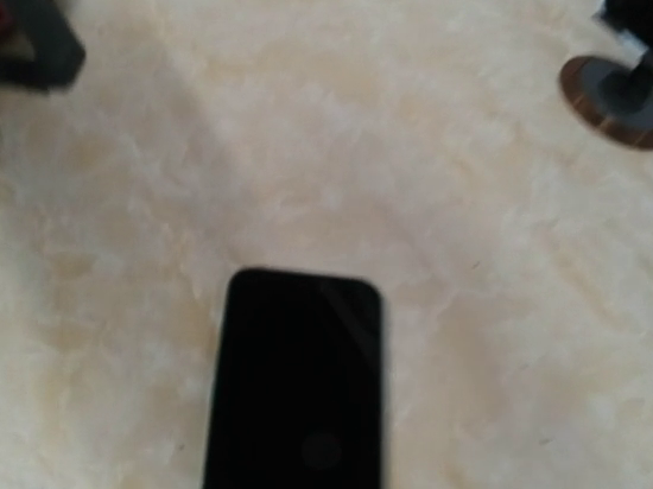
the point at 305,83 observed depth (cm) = 36
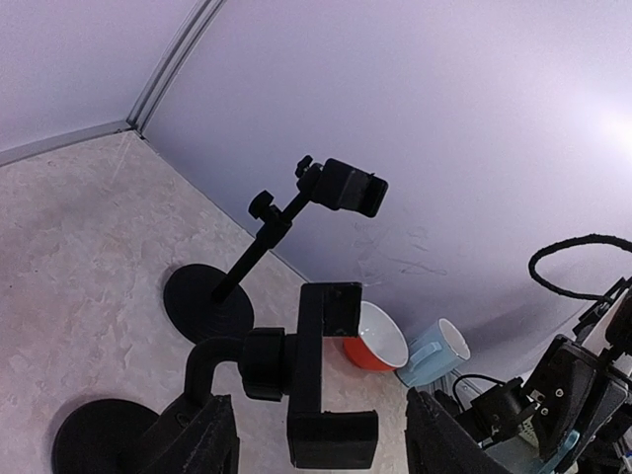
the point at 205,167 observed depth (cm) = 61
